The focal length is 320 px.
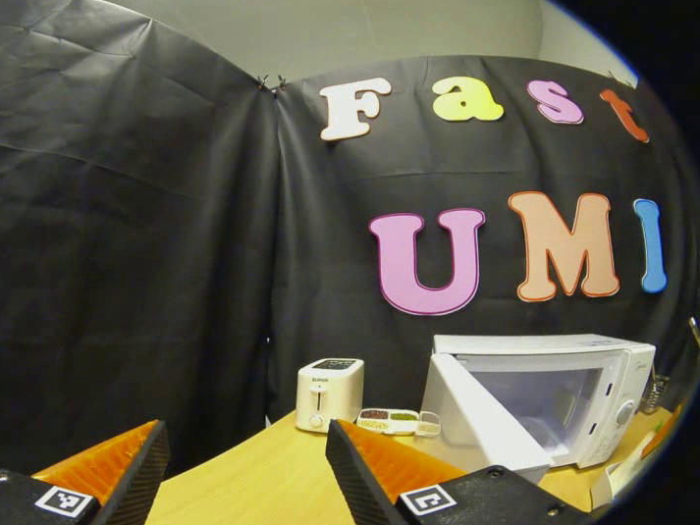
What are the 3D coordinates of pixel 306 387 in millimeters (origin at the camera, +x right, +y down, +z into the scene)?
(-77, 294, 606)

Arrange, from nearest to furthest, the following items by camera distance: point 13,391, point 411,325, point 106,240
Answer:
point 13,391
point 106,240
point 411,325

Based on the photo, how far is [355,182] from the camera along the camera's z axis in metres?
0.922

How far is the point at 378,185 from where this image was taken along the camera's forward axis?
89.1 centimetres

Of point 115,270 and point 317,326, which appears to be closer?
point 115,270

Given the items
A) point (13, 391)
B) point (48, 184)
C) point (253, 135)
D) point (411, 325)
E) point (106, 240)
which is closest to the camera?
point (13, 391)

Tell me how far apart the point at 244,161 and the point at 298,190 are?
0.678 ft

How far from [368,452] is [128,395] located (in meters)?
0.550

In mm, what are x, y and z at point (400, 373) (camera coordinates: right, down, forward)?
(154, 332, 808)

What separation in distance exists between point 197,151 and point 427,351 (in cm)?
82.3

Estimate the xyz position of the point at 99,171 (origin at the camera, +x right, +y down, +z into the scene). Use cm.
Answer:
(-43.9, -21.1, 42.1)

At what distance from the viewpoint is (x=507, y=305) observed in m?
0.712

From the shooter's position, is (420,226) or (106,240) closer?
(106,240)

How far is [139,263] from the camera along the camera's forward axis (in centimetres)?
49.7

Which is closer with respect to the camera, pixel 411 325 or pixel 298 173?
pixel 411 325

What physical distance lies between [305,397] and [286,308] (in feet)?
1.152

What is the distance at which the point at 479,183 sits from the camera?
2.549 feet

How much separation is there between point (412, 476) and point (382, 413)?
717 mm

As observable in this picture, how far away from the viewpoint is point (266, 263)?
88.7 centimetres

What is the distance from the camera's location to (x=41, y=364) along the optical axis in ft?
0.915

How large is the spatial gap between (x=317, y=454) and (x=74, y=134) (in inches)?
32.25

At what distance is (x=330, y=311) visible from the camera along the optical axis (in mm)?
885

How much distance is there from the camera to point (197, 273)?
2.083ft
